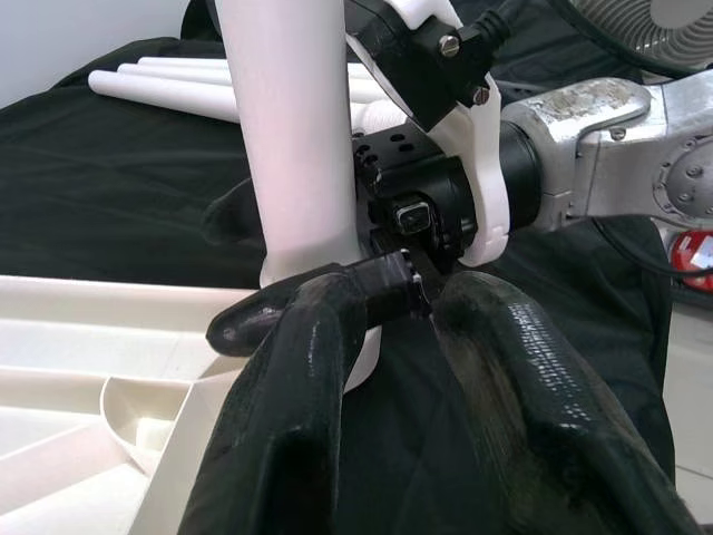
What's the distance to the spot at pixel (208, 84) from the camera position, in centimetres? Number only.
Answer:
49
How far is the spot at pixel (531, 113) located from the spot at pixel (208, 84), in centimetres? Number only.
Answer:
41
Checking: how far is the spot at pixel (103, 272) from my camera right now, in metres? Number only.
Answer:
0.29
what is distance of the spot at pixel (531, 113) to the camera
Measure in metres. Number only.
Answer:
0.19
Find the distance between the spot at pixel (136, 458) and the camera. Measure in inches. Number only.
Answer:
7
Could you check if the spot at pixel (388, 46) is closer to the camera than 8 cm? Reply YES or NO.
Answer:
NO
